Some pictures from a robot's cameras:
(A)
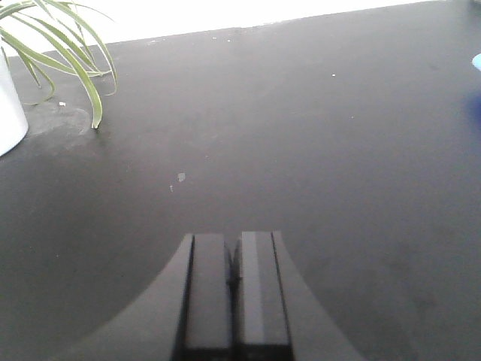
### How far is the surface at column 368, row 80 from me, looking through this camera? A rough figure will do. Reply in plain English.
The surface at column 368, row 80 has a depth from the camera of 49 centimetres.

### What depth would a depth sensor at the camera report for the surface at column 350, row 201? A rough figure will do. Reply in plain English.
Measured from the camera, the surface at column 350, row 201 is 32 centimetres away.

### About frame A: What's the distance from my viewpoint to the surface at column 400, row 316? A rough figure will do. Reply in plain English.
Relative to the camera, the surface at column 400, row 316 sits at a depth of 23 centimetres.

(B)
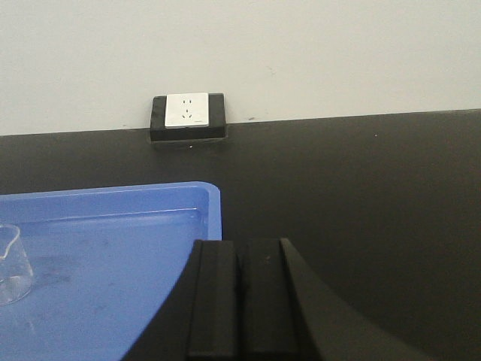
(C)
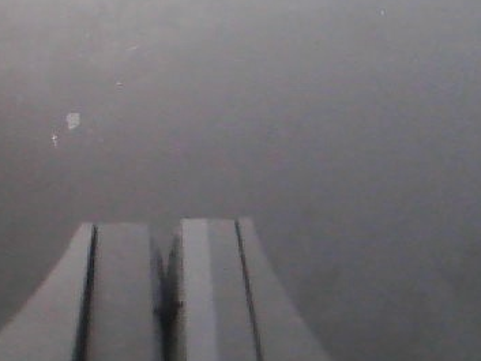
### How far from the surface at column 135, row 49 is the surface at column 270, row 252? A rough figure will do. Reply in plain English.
The segment joining the surface at column 270, row 252 and the surface at column 135, row 49 has a length of 18 centimetres.

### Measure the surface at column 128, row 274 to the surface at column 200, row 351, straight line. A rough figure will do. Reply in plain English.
In the real scene, the surface at column 128, row 274 and the surface at column 200, row 351 are separated by 2 centimetres, point to point.

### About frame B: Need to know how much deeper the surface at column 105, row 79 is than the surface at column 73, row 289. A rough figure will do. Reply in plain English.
The depth of the surface at column 105, row 79 exceeds that of the surface at column 73, row 289 by 41 centimetres.

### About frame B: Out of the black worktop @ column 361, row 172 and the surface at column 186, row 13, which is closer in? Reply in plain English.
Of the black worktop @ column 361, row 172 and the surface at column 186, row 13, the shallower in depth is the black worktop @ column 361, row 172.

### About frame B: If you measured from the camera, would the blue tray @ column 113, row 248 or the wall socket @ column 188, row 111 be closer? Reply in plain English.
In the depth comparison of the blue tray @ column 113, row 248 and the wall socket @ column 188, row 111, the closer one is the blue tray.

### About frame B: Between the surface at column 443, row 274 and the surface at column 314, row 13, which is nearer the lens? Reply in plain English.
Of the surface at column 443, row 274 and the surface at column 314, row 13, the one nearer the lens is the surface at column 443, row 274.

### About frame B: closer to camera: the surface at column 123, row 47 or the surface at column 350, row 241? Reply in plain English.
Between the surface at column 123, row 47 and the surface at column 350, row 241, the lens is nearest to the surface at column 350, row 241.

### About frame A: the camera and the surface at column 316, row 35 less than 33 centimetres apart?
no

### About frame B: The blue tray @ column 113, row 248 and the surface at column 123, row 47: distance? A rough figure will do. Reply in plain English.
As the crow flies, the blue tray @ column 113, row 248 to the surface at column 123, row 47 is 48 centimetres.

